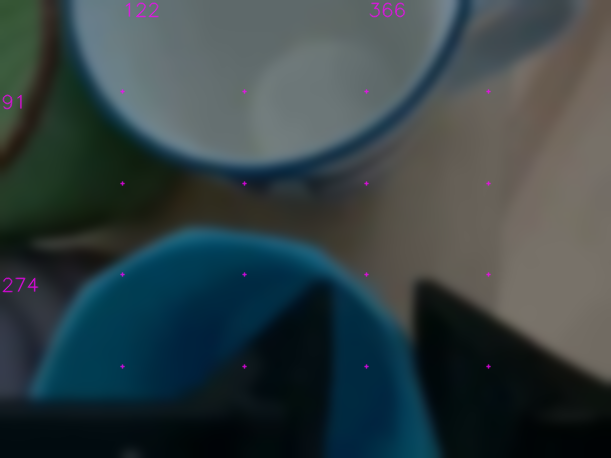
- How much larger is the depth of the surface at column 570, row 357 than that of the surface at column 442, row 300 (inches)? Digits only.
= 9
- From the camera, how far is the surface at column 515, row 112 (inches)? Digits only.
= 13
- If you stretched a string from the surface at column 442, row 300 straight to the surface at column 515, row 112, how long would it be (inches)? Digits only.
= 11
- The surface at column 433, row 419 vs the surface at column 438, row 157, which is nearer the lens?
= surface at column 433, row 419
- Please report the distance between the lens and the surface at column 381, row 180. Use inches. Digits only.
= 8
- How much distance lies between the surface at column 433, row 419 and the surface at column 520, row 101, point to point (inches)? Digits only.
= 12
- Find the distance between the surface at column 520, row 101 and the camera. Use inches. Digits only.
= 13
